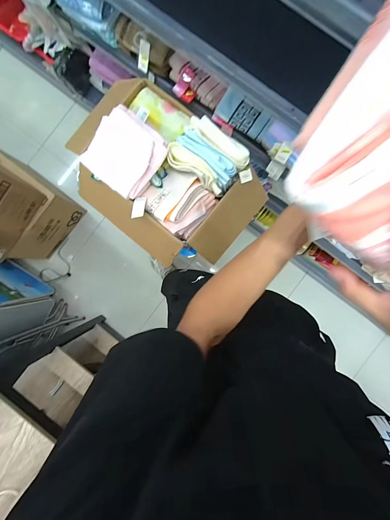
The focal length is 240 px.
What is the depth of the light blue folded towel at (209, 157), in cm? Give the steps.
Edge pixels: (184, 130), (232, 182)
Physical size ≈ 19.9 cm
Apparent size = √((232 - 184)² + (182 - 130)²) = 71 px
Depth = focal length × physical size / apparent size = 240 × 19.9 / 71 = 67.3 cm
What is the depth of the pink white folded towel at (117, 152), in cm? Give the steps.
Edge pixels: (138, 118), (96, 179)
Physical size ≈ 20.9 cm
Apparent size = √((138 - 96)² + (179 - 118)²) = 74 px
Depth = focal length × physical size / apparent size = 240 × 20.9 / 74 = 67.8 cm
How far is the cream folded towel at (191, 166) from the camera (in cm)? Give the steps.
Edge pixels: (167, 153), (221, 191)
Physical size ≈ 18.9 cm
Apparent size = √((221 - 167)² + (191 - 153)²) = 66 px
Depth = focal length × physical size / apparent size = 240 × 18.9 / 66 = 68.7 cm
